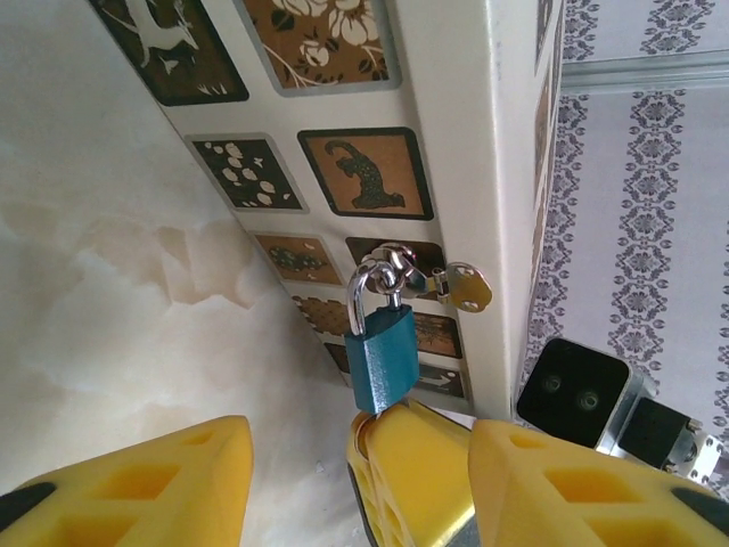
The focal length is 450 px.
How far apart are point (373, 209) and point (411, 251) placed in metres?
0.016

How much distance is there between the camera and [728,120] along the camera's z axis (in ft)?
2.126

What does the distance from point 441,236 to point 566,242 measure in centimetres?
67.8

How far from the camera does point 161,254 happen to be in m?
0.118

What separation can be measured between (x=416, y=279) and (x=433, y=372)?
62mm

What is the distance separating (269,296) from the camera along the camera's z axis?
0.164 meters

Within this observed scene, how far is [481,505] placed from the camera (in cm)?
8.6

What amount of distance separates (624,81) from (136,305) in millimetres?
825

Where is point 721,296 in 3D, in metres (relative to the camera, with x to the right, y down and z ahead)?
(0.507, 0.027, 0.615)

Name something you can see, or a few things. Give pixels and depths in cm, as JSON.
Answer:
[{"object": "small hasp", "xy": [461, 286], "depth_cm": 11.8}, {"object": "worktop", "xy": [115, 286], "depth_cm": 10.7}, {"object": "white box", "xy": [456, 114], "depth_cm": 8.0}]

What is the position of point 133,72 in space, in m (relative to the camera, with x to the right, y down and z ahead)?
(-0.053, -0.049, 0.105)

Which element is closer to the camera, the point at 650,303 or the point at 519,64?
the point at 519,64

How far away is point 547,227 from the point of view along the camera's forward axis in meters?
0.723

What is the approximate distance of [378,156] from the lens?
9.6cm

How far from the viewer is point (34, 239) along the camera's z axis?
90mm

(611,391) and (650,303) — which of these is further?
(650,303)

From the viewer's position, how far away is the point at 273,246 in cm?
14.7
